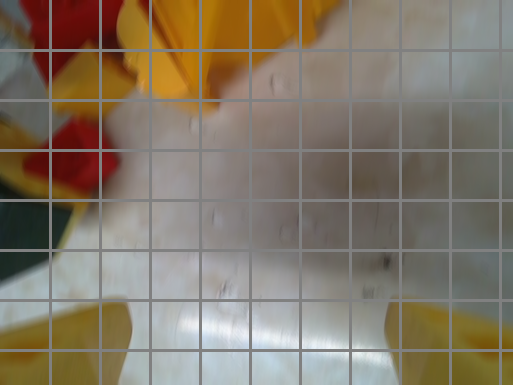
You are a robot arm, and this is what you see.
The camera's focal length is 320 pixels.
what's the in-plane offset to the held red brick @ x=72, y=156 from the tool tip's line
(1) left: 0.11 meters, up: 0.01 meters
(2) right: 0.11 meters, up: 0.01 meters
1
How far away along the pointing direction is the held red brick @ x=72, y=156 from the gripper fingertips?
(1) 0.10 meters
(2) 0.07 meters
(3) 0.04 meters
1
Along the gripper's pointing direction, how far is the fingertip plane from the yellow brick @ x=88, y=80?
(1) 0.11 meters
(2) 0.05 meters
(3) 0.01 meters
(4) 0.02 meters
1
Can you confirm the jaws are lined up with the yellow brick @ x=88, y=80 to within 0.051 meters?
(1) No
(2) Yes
1
